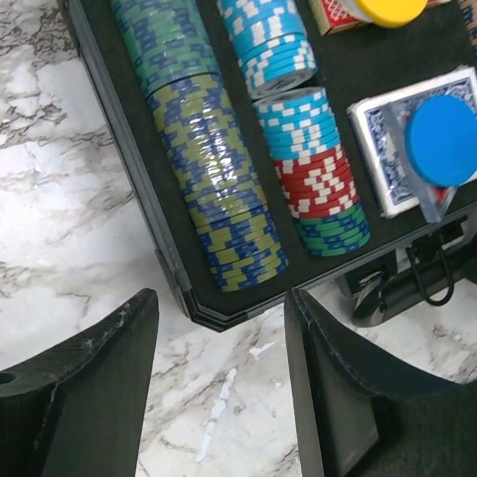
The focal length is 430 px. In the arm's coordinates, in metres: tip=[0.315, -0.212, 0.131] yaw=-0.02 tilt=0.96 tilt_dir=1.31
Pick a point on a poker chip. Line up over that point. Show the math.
Poker chip: at (160, 24)
Going straight down, the gripper lands at: (184, 288)
Offset right in the image ≈ -0.016 m
Offset up in the image ≈ 0.120 m
Image right, in the arm's axes = (cos(yaw), sin(yaw)) = (cos(-0.02), sin(-0.02)) = (1.000, -0.020)
Image up, in the arm's axes = (-sin(yaw), cos(yaw)) = (0.020, 1.000)
Move = offset right · image right + offset up · image up = -0.016 · (1.000, -0.020) + 0.120 · (0.020, 1.000) = (-0.014, 0.120) m
Target = tip + move = (0.315, -0.212) + (-0.014, 0.120) = (0.301, -0.092) m
Length of the move = √((-0.014)² + 0.120²) = 0.121 m
Lined up before the move (within 0.02 m)? 0.121 ≥ 0.02, so no
